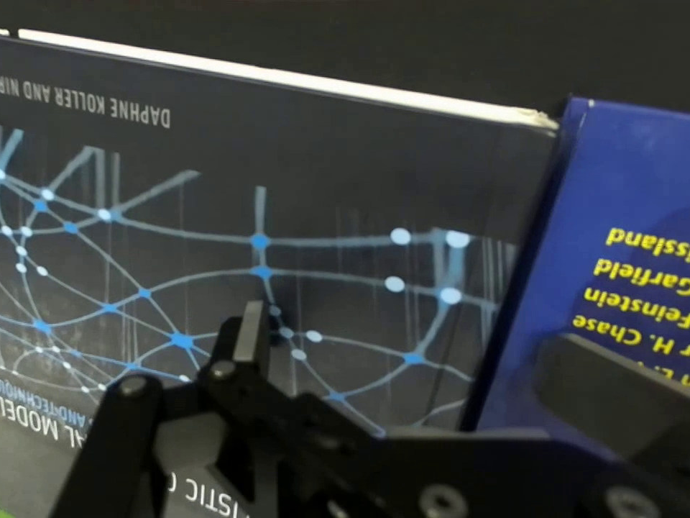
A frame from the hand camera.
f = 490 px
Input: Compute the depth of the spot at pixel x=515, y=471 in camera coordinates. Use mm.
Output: 84 mm
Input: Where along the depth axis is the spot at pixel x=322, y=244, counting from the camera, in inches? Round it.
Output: 6 in
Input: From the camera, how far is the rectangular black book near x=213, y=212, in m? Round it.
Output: 0.15 m
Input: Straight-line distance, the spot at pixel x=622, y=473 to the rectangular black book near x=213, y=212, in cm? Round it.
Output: 12 cm
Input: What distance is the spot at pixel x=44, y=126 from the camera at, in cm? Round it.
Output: 16 cm
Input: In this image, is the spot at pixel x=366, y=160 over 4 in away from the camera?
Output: yep
